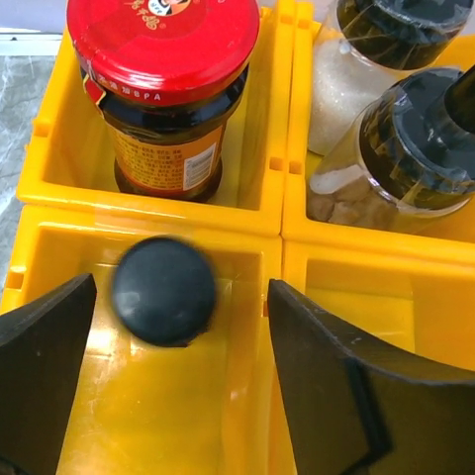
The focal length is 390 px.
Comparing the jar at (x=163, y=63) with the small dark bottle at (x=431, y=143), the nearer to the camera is the jar.
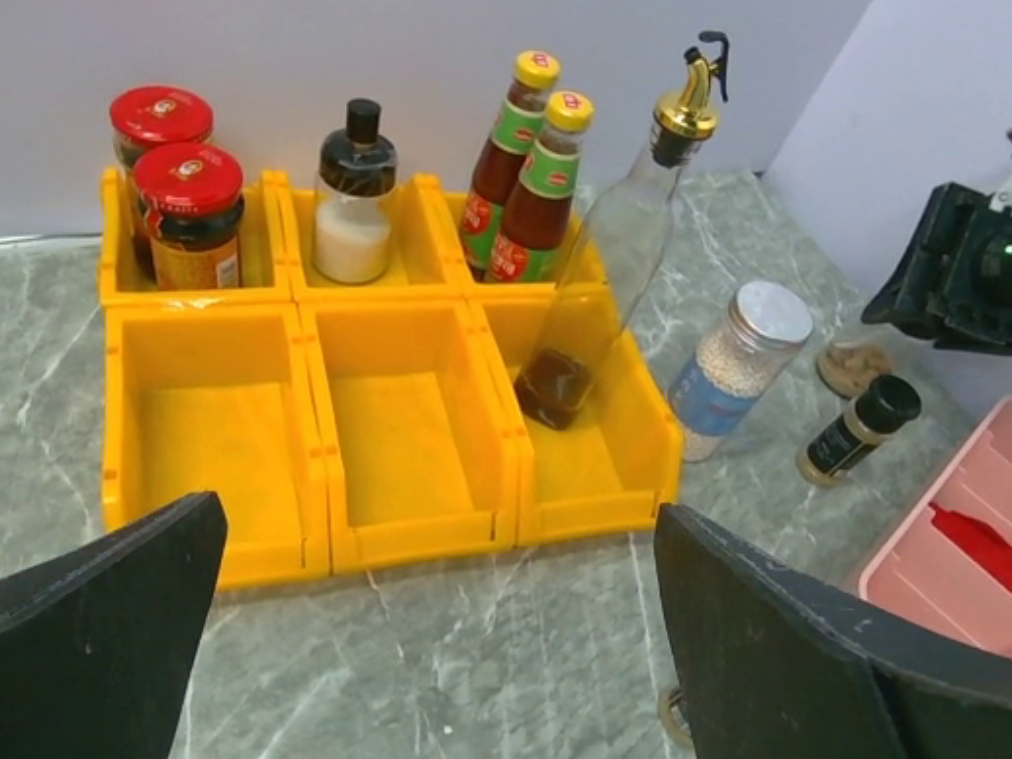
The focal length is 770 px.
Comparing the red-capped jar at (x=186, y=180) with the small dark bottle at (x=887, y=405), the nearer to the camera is the red-capped jar.
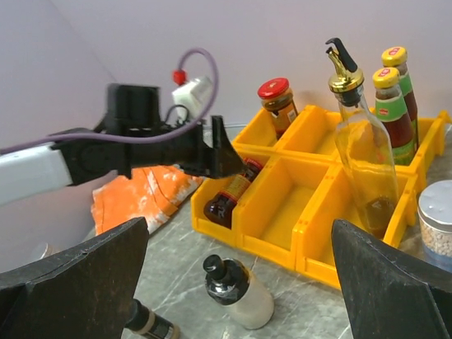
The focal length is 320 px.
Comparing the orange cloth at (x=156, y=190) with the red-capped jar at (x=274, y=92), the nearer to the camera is the red-capped jar.
